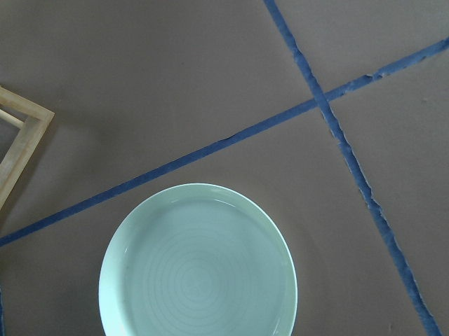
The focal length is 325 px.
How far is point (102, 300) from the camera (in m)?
0.323
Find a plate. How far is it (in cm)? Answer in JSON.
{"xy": [198, 262], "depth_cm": 31.8}
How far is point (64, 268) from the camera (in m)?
0.351
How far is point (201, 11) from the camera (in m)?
0.374
